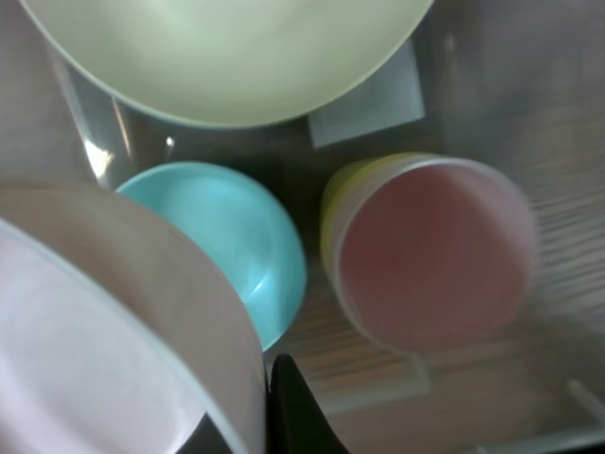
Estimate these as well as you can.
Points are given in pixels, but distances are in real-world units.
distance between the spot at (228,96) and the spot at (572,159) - 23.3 centimeters
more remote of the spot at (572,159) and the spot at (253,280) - The spot at (572,159)
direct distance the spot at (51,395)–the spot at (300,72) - 18.4 centimeters
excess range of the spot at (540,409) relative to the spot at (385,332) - 17.5 centimeters
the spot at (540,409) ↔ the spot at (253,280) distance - 26.3 centimeters
